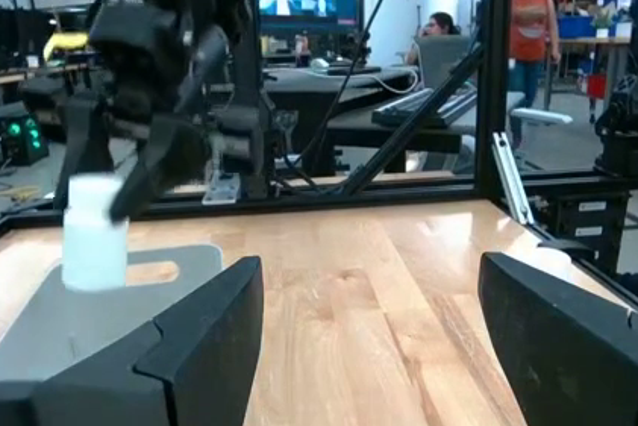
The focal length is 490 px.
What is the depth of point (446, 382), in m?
0.367
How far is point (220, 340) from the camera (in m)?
0.075
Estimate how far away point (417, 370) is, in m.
0.381
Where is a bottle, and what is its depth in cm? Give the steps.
Pixel: (94, 231)
Opposite edges: (92, 292), (97, 174)
Size in pixels = sqrt((97 - 92)^2 + (292 - 174)^2) = 118 px
Physical size ≈ 7.5 cm
Depth = focal length * physical size / size in pixels = 490 * 7.5 / 118 = 31.1 cm
